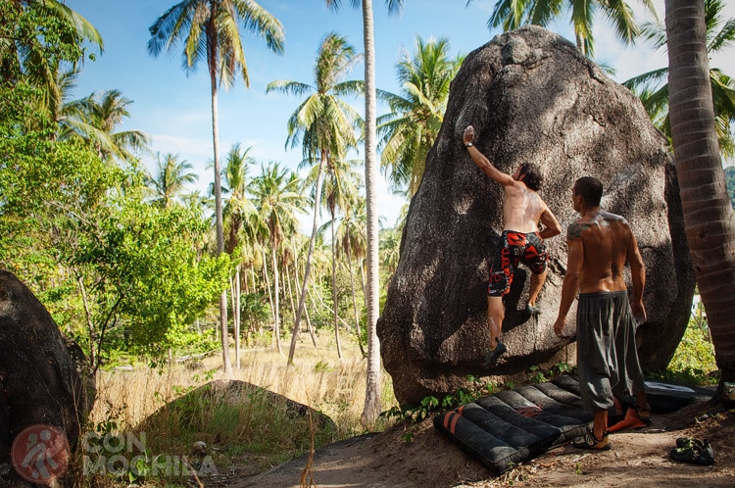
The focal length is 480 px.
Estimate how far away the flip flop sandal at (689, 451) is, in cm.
333.6
